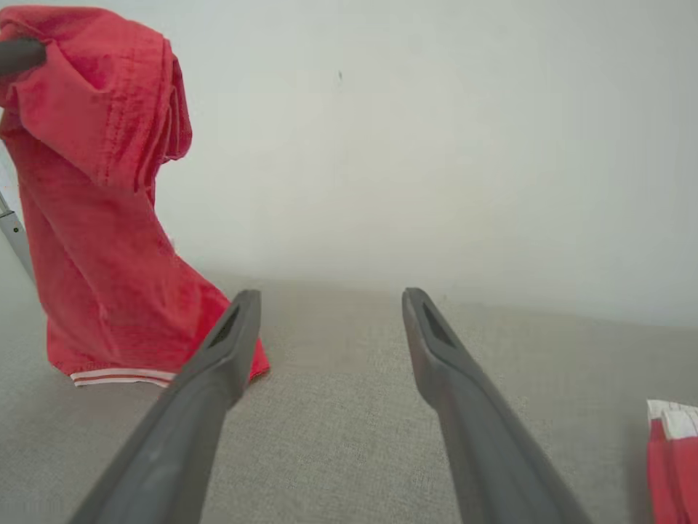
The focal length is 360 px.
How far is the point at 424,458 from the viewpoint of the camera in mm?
239

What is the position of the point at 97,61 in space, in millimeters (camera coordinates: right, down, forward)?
(-121, -96, 163)

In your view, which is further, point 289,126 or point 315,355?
point 289,126

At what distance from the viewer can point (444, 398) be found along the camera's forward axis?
0.259 ft

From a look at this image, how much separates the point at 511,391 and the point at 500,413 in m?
0.247

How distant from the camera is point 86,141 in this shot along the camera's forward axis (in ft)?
0.531

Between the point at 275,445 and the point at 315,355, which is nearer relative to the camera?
the point at 275,445

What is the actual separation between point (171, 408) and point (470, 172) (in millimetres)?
471

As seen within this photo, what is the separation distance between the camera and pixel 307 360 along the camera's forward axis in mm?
327

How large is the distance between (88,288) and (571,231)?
1.726ft

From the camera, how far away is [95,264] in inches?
8.74

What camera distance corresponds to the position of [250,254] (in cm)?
66.8

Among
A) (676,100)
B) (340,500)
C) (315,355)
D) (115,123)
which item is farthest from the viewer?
(676,100)

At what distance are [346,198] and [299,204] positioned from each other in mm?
83

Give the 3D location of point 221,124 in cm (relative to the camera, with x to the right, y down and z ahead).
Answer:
(-20.4, -21.9, 56.0)

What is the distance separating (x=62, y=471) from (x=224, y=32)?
21.16 inches

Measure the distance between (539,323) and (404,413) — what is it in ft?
0.612

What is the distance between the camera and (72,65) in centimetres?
16.3

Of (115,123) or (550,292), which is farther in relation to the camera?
(550,292)

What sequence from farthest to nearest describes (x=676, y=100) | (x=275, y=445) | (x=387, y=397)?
1. (x=676, y=100)
2. (x=387, y=397)
3. (x=275, y=445)

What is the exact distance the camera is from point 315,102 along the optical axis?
0.493 metres

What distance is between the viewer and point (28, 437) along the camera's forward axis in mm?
275

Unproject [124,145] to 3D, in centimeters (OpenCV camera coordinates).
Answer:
(-10.6, -5.5, 16.4)
